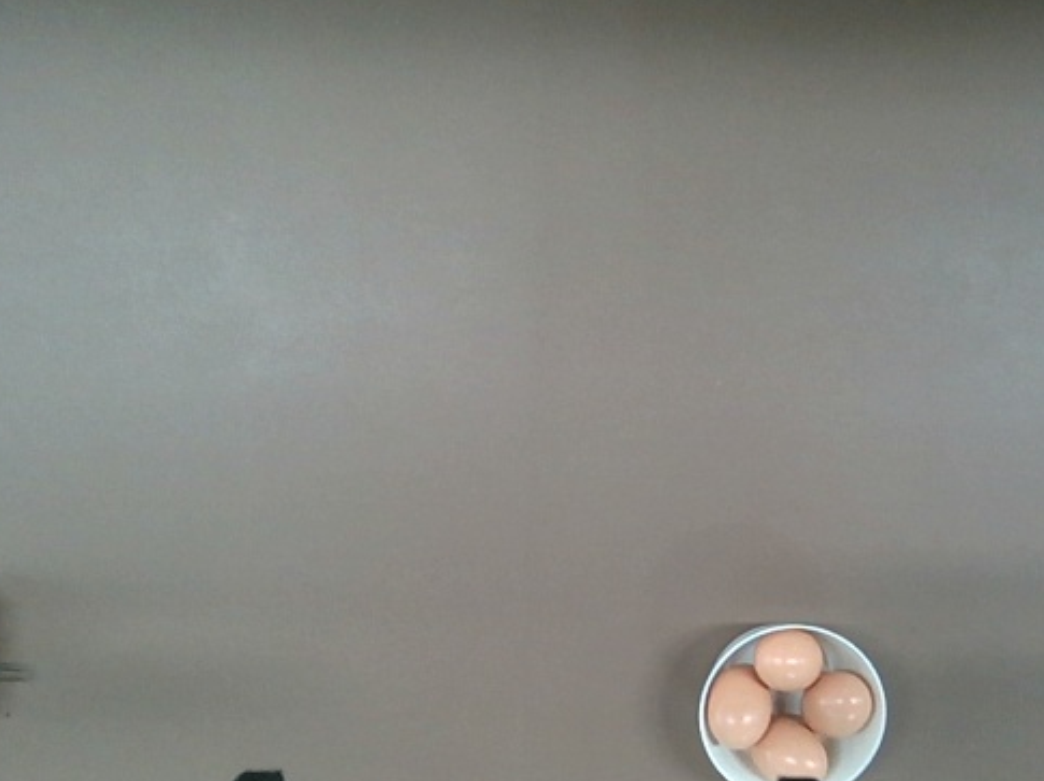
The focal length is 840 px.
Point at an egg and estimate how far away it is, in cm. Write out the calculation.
Position in the image: (739, 698)
Endpoints: (739, 668), (739, 747)
Apparent span = 747 − 668 = 79 px
Real span ≈ 5.0 cm
Depth = focal length × real span ÷ apparent span = 840 × 5.0 ÷ 79 = 53.2 cm
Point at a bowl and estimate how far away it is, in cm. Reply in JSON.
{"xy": [849, 756], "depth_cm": 53.9}
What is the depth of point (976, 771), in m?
0.58
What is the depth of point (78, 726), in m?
0.59
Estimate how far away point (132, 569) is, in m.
0.57
